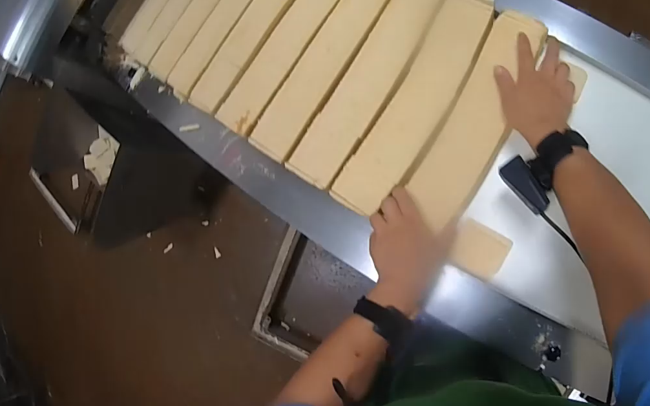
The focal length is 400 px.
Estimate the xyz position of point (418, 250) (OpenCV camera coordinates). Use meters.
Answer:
(0.117, 0.060, 0.493)

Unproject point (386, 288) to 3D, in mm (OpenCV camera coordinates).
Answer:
(70, 102, 464)

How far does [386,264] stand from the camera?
48.4 cm

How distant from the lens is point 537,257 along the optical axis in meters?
0.492

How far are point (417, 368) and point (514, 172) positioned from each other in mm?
319

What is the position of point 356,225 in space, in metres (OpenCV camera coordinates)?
(0.047, 0.034, 0.592)

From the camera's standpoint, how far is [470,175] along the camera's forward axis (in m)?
0.492

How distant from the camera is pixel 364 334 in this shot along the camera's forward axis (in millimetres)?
425

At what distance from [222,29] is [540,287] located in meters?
0.702

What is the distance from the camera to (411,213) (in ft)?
1.679

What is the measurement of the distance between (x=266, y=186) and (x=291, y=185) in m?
0.047

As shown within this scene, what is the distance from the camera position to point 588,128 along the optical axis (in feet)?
1.591

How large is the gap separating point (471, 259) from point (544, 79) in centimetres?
26.8

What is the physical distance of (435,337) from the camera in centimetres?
53.0

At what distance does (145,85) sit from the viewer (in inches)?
32.58

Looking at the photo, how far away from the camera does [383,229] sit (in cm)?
50.9
